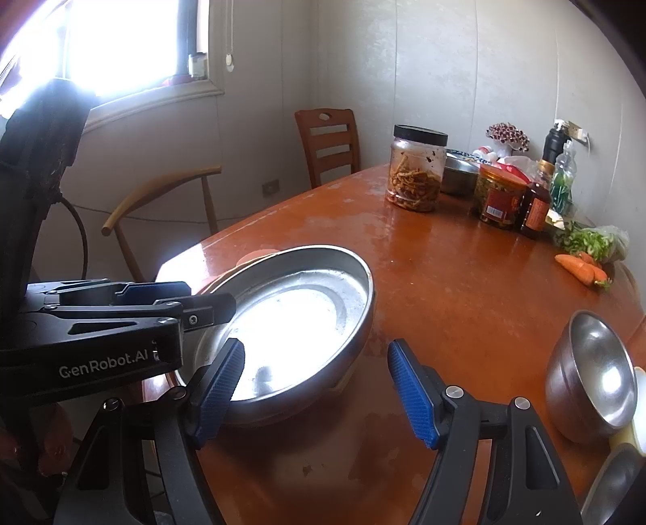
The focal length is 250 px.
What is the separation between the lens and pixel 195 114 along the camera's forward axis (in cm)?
73.3

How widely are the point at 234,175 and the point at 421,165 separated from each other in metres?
0.924

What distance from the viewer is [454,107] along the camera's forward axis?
818 millimetres

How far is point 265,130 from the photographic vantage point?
104.5 centimetres

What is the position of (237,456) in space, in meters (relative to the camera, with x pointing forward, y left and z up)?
(0.121, 0.051, -0.113)

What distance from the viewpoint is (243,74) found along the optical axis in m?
0.785

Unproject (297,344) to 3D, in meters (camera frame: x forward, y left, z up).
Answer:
(0.143, 0.012, -0.040)

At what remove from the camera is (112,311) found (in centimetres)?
7.2

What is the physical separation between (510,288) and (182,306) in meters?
0.328

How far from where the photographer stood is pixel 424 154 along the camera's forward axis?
0.330 m

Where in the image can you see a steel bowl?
(594,368)

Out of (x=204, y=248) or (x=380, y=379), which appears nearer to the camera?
(x=380, y=379)

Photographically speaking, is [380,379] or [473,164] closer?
[380,379]

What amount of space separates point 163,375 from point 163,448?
0.480 feet

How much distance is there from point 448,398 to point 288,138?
1.380m

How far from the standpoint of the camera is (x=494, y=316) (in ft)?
0.682

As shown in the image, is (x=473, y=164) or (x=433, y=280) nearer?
(x=433, y=280)

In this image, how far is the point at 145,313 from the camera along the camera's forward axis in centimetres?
8.3
